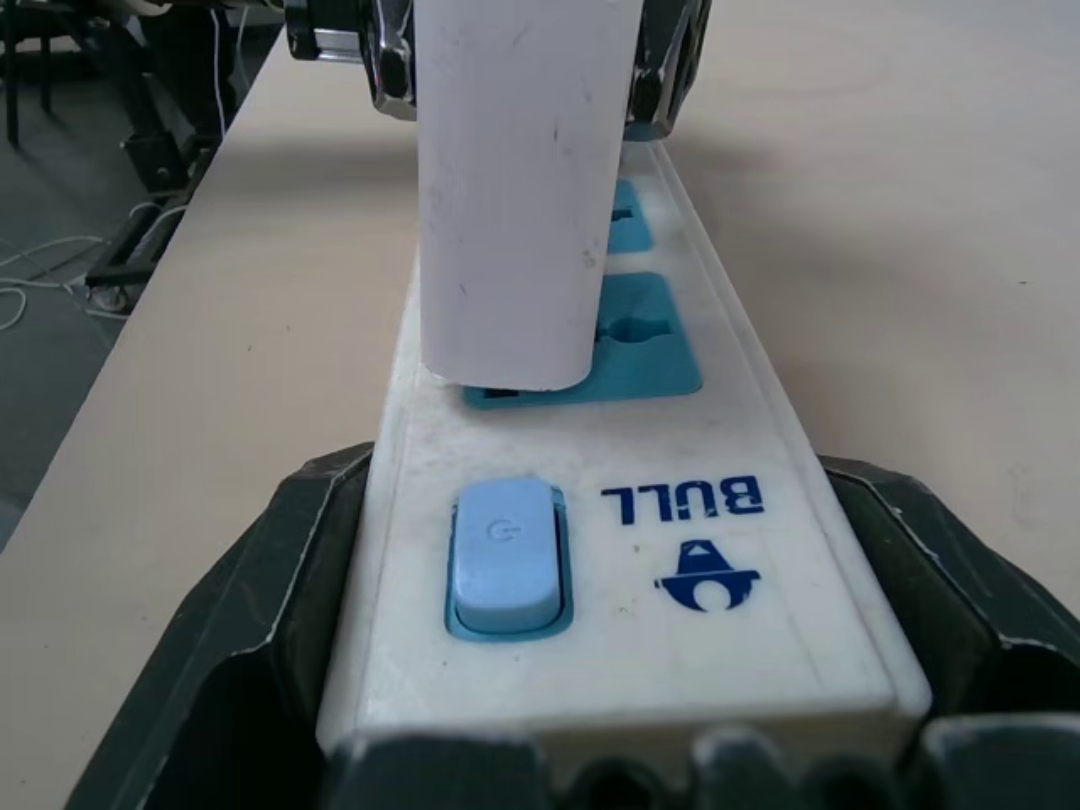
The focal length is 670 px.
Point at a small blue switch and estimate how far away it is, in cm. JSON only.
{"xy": [503, 572], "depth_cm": 6.7}
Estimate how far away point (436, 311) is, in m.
0.083
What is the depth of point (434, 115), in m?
0.072
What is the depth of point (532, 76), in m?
0.069
